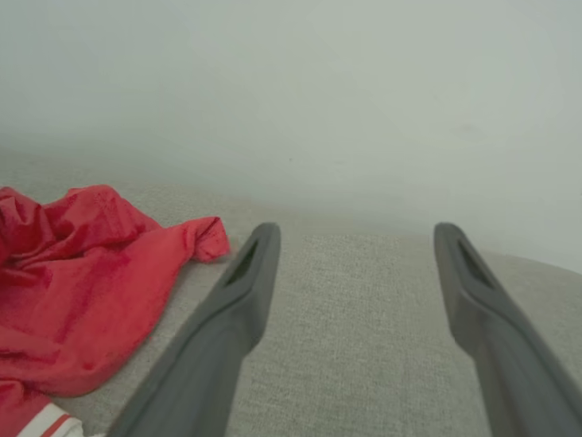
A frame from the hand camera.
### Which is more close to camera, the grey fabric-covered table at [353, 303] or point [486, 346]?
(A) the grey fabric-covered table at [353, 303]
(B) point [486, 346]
B

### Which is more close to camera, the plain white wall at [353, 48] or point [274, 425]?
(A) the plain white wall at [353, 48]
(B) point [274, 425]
B

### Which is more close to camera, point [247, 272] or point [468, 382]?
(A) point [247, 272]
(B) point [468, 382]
A

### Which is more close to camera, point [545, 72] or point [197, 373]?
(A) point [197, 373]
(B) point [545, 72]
A

